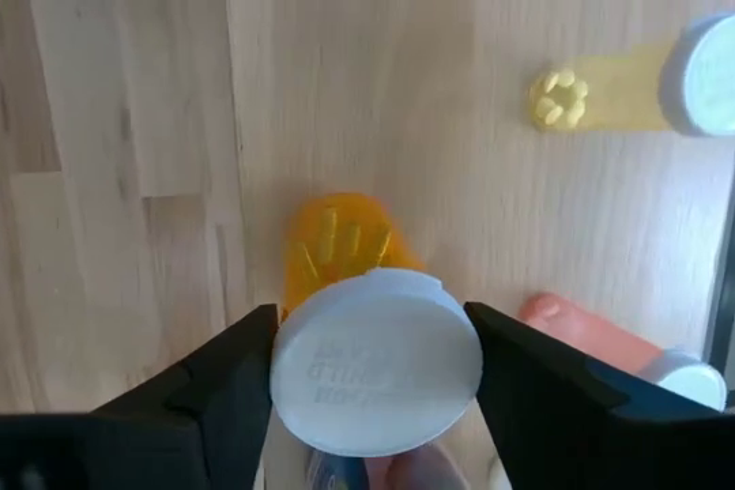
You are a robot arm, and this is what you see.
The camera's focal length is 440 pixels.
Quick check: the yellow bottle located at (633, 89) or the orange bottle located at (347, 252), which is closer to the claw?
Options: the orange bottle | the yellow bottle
the orange bottle

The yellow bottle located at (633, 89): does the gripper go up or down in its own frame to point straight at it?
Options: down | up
up

